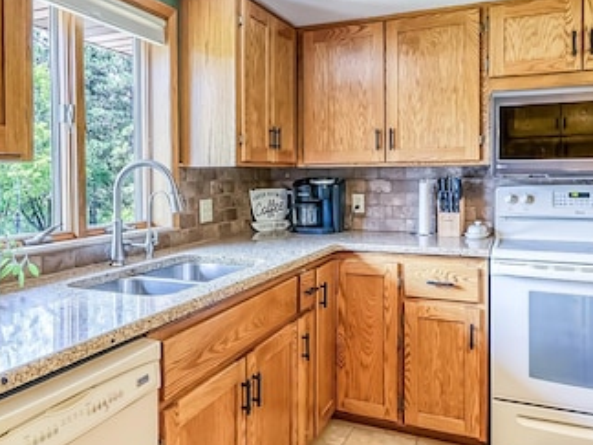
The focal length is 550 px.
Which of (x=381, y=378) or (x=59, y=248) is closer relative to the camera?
(x=59, y=248)

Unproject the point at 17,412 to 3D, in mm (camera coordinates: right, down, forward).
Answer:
(-501, 339, 967)

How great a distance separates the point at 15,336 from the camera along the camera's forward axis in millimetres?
1167

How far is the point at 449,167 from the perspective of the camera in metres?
3.05

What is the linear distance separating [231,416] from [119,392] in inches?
24.2

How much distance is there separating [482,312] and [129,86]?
1.85m

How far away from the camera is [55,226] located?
187cm

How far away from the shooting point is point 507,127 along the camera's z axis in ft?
8.70

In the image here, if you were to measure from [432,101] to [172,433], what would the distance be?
2035 millimetres

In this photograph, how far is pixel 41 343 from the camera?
1.12 meters

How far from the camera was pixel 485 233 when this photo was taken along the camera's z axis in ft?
9.36

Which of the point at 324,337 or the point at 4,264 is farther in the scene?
the point at 324,337

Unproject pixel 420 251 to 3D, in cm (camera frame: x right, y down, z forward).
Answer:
(55, 13, 256)

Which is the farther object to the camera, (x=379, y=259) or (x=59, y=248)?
(x=379, y=259)

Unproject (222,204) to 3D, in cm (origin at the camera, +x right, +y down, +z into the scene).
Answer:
(-40, -10, 289)

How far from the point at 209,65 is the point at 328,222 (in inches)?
43.5

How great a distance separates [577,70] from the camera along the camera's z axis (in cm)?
255

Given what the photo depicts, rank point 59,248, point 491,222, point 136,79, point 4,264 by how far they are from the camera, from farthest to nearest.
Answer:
point 491,222, point 136,79, point 59,248, point 4,264

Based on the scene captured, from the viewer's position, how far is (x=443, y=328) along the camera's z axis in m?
2.58

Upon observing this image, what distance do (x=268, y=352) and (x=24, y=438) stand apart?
3.61 ft

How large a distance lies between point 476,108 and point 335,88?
0.72m

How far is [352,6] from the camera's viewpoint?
8.65 feet

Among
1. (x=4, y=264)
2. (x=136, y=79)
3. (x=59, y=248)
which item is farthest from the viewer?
(x=136, y=79)
